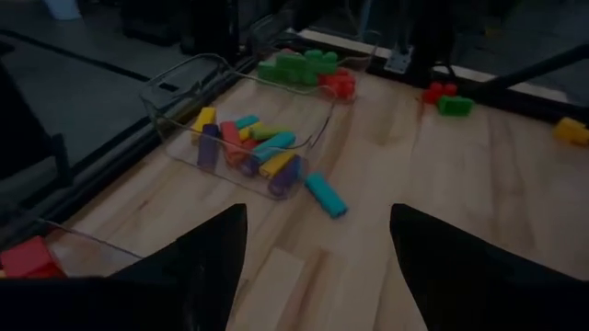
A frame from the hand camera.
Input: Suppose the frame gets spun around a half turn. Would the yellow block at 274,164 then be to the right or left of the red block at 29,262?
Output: left
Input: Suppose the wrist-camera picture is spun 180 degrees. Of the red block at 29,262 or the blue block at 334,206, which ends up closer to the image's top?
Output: the red block
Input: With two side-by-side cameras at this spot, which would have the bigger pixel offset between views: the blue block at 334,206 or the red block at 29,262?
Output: the red block
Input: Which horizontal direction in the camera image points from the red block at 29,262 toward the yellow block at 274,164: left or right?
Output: right
